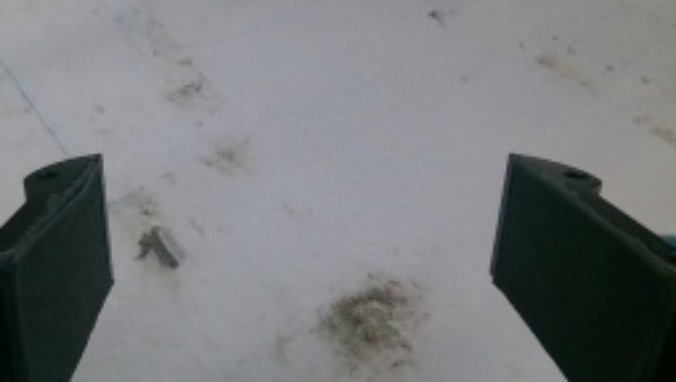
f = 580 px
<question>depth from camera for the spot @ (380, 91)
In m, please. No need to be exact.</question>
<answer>0.23 m.</answer>
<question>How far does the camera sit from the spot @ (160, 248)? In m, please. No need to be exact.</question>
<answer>0.17 m.</answer>
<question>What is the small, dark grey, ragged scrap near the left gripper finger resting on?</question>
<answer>It is resting on a pale, dirty surface.</answer>
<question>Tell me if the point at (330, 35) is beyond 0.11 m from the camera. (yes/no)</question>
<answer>Yes.</answer>
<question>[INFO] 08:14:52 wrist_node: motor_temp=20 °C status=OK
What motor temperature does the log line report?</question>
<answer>20 °C</answer>
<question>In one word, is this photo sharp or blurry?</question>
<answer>Blurry</answer>
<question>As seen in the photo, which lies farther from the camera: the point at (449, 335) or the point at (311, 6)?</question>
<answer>The point at (311, 6).</answer>
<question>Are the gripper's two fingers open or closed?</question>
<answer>The gripper's fingers are open, with a wide gap between them.</answer>
